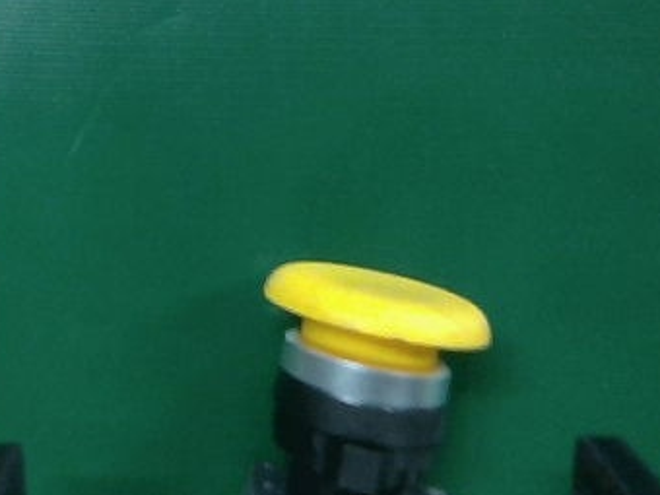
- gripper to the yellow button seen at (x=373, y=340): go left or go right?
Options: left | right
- right
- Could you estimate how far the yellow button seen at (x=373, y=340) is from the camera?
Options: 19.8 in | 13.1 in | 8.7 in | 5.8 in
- 5.8 in
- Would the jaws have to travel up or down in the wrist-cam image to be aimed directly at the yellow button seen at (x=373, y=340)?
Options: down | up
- up
